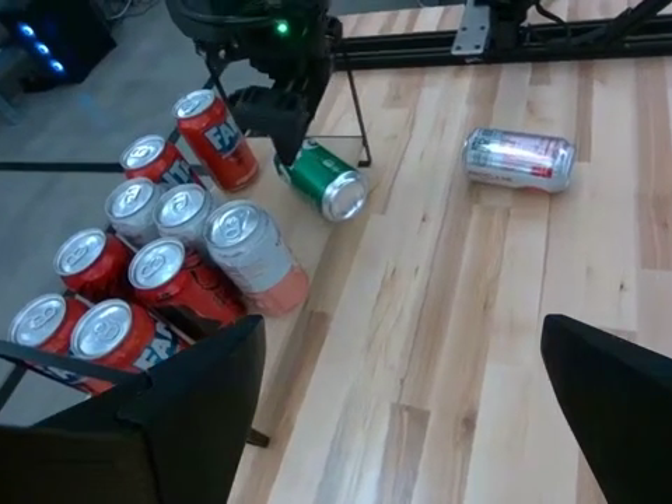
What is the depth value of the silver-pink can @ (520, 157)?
51.2 cm

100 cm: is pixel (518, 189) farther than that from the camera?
no

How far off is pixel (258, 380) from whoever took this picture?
10.3 cm

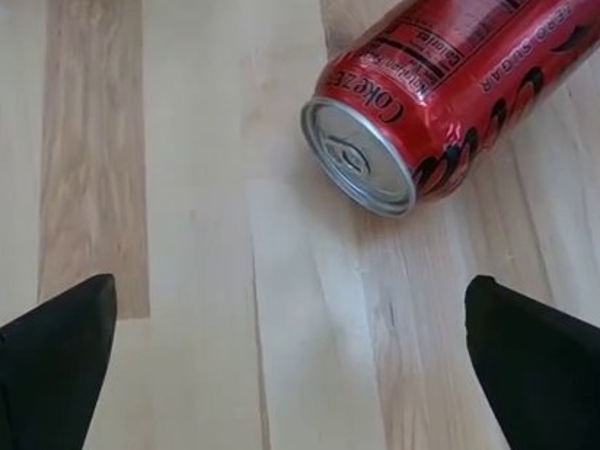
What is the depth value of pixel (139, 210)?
19.4 cm

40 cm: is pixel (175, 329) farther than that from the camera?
no

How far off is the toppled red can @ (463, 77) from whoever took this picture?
15.3 cm

